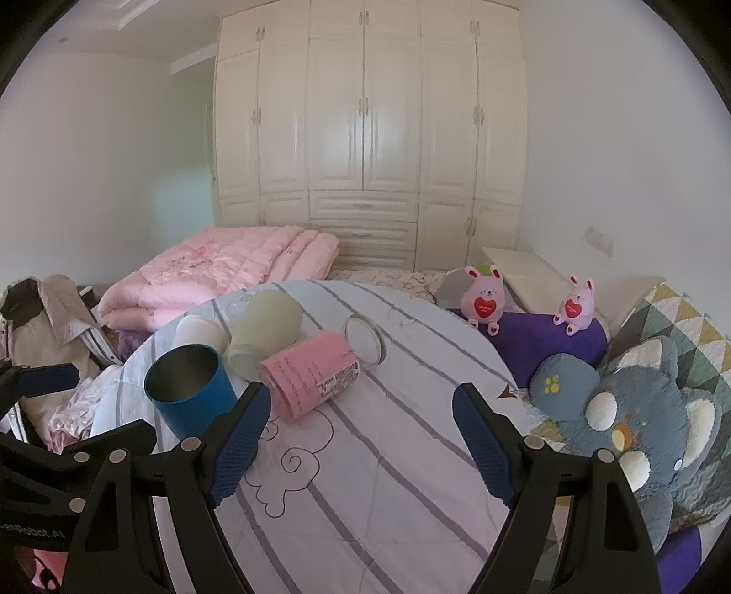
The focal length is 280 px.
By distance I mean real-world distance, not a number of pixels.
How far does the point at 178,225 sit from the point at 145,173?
2.443ft

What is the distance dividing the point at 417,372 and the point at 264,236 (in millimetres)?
1317

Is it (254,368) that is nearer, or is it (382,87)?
(254,368)

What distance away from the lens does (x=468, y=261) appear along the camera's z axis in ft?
6.506

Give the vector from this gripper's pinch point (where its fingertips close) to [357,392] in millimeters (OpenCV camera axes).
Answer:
(-4, 50, 172)

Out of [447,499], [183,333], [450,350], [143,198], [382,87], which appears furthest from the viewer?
[143,198]

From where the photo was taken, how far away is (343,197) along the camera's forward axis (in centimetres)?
188.6

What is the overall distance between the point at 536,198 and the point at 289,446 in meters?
1.954

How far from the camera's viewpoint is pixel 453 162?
165.6 cm

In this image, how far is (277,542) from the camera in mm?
154

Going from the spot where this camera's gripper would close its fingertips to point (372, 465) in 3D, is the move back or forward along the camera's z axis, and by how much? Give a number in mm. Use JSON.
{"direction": "forward", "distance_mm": 92}

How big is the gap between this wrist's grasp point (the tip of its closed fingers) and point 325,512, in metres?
0.134

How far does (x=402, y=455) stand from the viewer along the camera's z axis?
230 mm

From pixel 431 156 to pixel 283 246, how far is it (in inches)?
46.40

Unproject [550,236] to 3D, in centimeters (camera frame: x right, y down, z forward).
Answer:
(112.9, -46.0, 135.3)

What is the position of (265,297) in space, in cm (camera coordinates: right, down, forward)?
(-12.1, -2.1, 34.4)

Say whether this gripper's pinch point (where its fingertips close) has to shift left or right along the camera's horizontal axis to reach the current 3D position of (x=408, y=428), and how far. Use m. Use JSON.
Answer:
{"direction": "right", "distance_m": 0.046}

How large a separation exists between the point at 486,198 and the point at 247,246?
159.2 cm

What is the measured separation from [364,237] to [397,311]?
165.5 cm

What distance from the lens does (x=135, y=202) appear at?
1.840m

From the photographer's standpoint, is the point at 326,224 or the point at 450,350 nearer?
the point at 450,350

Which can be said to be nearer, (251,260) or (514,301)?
(514,301)

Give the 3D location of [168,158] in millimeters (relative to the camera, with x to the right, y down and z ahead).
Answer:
(-1989, -1604, 2091)

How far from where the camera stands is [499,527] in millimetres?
156

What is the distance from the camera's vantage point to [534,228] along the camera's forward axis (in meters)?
1.545

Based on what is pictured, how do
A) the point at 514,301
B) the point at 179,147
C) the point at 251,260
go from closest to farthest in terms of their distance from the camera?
the point at 514,301 < the point at 251,260 < the point at 179,147

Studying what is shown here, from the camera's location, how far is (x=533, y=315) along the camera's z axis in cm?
69.0
